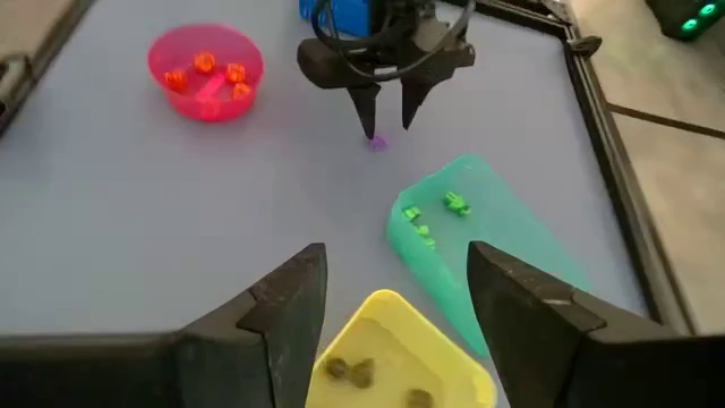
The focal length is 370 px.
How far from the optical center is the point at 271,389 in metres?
0.065

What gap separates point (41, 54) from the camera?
0.397 metres

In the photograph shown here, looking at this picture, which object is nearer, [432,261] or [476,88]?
[432,261]

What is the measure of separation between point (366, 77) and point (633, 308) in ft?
1.420

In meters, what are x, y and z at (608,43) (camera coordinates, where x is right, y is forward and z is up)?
(1.743, 2.561, 1.117)

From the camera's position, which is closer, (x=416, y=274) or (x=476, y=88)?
(x=416, y=274)

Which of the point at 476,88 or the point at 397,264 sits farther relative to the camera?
the point at 476,88

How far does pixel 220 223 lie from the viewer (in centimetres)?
36.4

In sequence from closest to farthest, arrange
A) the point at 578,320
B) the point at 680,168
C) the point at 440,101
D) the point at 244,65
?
1. the point at 578,320
2. the point at 244,65
3. the point at 440,101
4. the point at 680,168

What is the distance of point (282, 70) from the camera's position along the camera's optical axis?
477 millimetres

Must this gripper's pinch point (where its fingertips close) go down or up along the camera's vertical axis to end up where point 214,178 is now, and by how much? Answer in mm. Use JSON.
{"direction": "up", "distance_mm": 44}

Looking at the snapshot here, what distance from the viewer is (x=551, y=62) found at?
66.2 cm

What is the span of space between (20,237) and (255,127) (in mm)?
235

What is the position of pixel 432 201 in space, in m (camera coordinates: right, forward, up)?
(0.085, 0.442, 0.002)

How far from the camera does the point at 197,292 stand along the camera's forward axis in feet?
1.081

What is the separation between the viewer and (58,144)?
355 mm

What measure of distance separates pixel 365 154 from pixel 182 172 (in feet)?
0.671

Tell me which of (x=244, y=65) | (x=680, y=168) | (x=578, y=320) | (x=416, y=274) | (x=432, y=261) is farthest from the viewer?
(x=680, y=168)

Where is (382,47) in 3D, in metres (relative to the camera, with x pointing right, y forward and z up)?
(0.020, 0.353, 0.150)

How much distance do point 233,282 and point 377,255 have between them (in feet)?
0.482

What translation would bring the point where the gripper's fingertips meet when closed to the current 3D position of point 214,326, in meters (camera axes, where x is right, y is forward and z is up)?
(-0.035, -0.049, -0.002)

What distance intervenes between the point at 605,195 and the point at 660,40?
323.7cm

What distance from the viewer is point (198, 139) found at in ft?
1.313

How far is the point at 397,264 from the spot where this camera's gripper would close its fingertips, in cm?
29.1

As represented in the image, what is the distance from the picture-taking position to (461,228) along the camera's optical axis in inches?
17.27

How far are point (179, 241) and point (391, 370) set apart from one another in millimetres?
232

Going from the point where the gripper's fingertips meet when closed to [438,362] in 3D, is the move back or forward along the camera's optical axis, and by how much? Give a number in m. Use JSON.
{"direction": "forward", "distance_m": 0.221}
